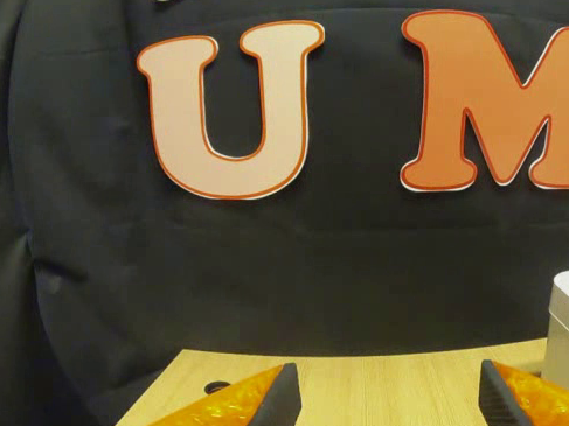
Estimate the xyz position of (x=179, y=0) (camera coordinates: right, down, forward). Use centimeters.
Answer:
(-19.9, -38.1, 50.7)

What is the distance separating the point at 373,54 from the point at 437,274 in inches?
16.53

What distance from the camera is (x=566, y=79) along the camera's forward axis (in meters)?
0.437

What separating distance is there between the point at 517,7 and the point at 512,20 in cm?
3.1

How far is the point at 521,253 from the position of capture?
0.547m

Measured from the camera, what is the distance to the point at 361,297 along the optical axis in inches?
24.39

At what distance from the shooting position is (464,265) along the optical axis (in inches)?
22.52

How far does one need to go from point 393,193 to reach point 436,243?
122 millimetres

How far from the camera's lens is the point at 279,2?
1.598 feet

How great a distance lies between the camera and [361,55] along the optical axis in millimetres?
493

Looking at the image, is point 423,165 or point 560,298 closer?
point 560,298

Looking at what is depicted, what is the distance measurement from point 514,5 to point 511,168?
1.030 ft

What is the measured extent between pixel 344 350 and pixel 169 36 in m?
0.697

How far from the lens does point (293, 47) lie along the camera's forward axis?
0.504 m

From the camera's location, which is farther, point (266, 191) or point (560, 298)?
point (266, 191)

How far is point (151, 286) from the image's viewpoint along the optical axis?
675 mm

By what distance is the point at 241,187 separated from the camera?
582 mm

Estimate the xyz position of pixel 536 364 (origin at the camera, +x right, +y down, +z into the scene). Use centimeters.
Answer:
(44.3, 33.1, 52.3)

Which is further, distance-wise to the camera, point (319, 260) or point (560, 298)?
point (319, 260)

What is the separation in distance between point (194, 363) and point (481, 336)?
1.933ft

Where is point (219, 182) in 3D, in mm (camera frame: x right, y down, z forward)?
(-105, -53, 585)
